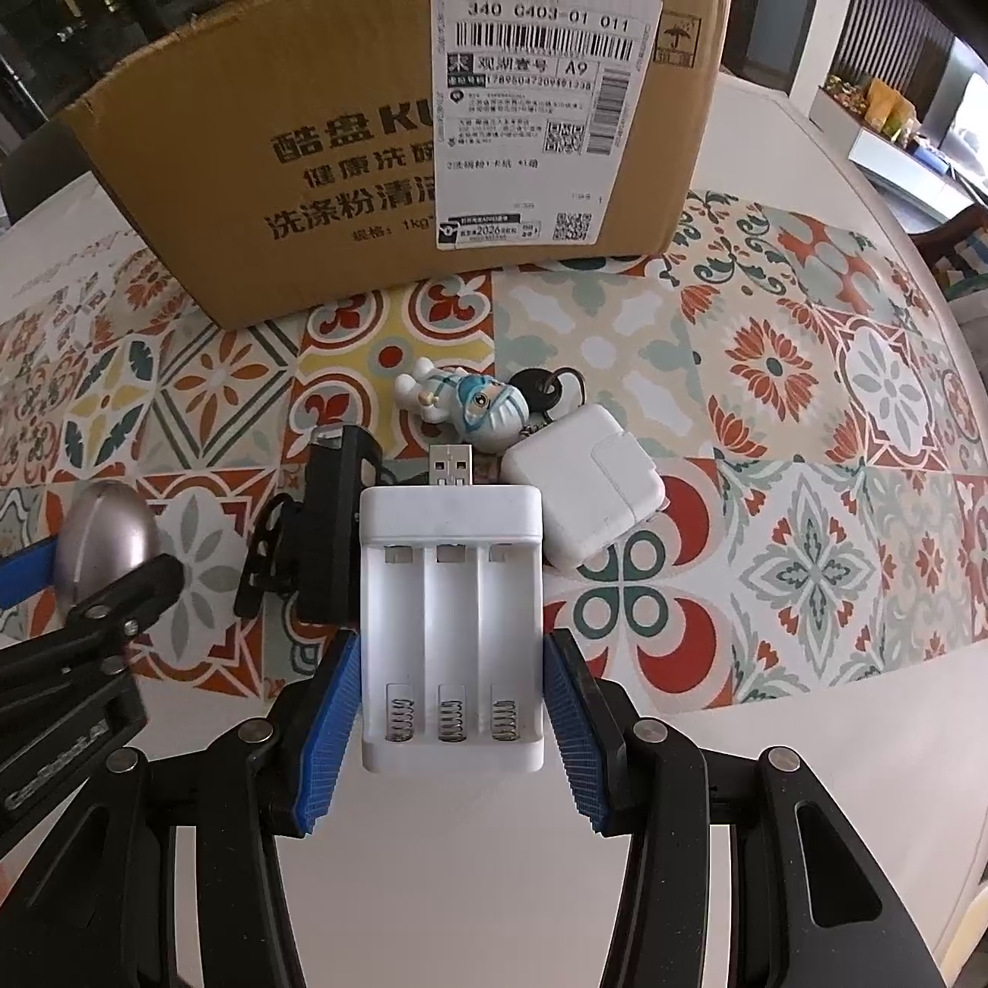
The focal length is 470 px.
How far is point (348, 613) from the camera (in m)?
0.15
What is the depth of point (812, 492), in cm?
16.2
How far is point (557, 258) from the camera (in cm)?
19.5
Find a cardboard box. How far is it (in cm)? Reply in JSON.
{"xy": [235, 224], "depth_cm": 14.4}
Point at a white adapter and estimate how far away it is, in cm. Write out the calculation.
Location: (451, 557)
Endpoints: (361, 628), (542, 626)
Apparent size = √((542 - 361)² + (628 - 626)²) = 181 px
Real size ≈ 4.6 cm
Depth = focal length · real size / apparent size = 470 · 4.6 / 181 = 11.9 cm
